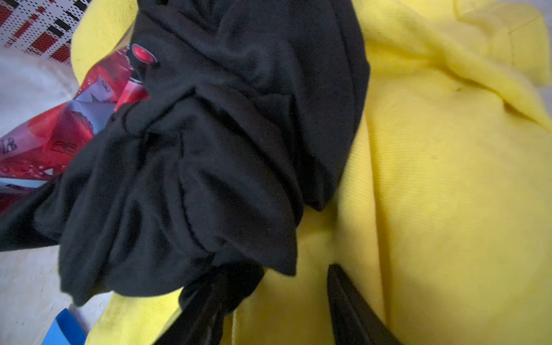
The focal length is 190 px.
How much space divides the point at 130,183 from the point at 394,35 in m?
0.14

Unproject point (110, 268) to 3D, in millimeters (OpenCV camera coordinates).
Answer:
(-87, 48, 99)

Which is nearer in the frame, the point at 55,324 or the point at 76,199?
the point at 76,199

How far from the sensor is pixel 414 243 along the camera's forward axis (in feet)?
0.24

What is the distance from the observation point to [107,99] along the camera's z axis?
0.13 metres

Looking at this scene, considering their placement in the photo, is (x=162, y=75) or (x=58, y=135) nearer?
(x=162, y=75)

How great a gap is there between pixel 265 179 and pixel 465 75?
103 mm

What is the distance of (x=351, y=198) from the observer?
0.269 ft

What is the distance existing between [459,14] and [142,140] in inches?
8.64

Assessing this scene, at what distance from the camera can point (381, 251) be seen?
79mm

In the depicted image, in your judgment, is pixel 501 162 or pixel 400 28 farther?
pixel 400 28

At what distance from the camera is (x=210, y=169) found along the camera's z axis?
2.66 inches

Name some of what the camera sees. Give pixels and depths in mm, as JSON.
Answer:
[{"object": "black garment", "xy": [209, 149], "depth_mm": 66}]

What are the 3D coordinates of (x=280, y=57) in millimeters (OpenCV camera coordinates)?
(1, -45, 82)

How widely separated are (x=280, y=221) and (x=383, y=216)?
46mm

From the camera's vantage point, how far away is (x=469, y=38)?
4.44 inches

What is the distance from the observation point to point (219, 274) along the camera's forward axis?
8.7 cm

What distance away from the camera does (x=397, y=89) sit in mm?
98
